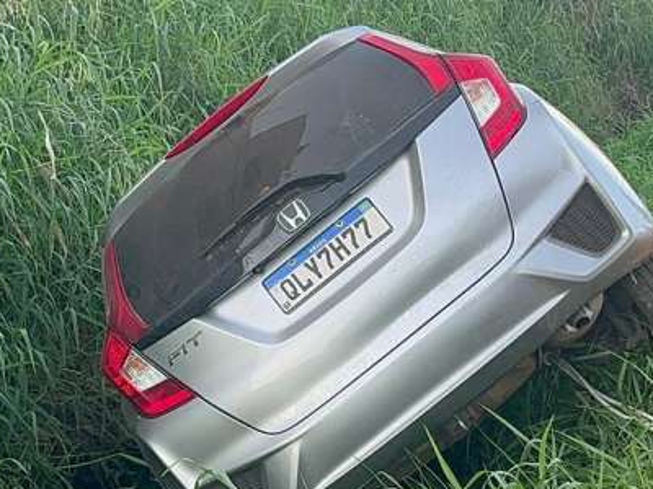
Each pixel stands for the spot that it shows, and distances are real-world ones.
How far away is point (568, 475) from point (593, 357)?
27.9 inches

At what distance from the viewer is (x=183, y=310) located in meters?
3.04

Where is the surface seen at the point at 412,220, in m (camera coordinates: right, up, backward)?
(0.23, 0.06, -3.02)

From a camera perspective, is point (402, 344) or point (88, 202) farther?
point (88, 202)

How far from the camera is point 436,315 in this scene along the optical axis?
2.97m

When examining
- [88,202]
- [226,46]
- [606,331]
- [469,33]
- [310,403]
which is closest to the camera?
[310,403]

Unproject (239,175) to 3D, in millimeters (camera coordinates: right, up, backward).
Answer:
(-252, 199, -3230)

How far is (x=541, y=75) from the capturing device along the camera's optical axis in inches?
322

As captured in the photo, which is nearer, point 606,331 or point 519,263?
point 519,263

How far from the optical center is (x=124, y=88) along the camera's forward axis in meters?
5.29

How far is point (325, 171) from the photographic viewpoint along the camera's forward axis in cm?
307

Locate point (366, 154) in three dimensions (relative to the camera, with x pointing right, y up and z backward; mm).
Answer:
(110, 249, -3095)

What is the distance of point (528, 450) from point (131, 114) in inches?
109

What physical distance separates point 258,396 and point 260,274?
0.33 m

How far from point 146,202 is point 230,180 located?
14.8 inches

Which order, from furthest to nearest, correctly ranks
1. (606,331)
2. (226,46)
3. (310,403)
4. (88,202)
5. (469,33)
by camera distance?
(469,33)
(226,46)
(88,202)
(606,331)
(310,403)

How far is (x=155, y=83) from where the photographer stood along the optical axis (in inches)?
219

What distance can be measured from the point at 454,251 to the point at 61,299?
187cm

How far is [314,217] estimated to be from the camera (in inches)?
118

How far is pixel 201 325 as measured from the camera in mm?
3025

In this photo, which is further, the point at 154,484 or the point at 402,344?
the point at 154,484

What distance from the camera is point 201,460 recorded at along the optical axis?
10.0 ft

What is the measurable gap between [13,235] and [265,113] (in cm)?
126
